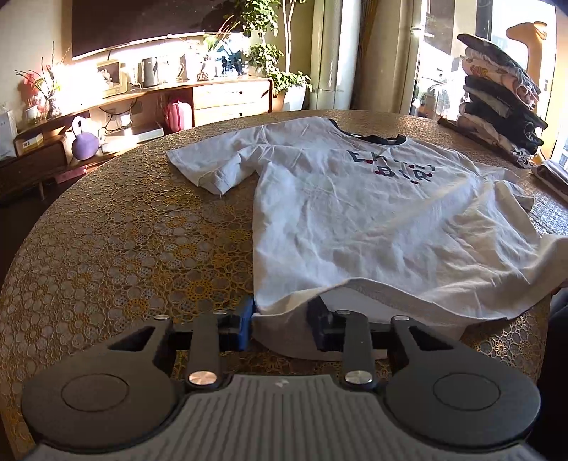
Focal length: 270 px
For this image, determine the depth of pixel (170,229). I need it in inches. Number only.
9.4

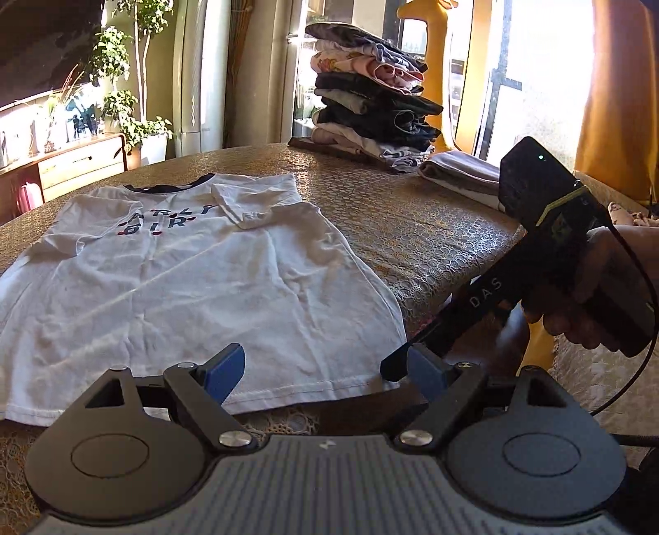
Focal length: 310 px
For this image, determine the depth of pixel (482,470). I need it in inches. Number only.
1.9

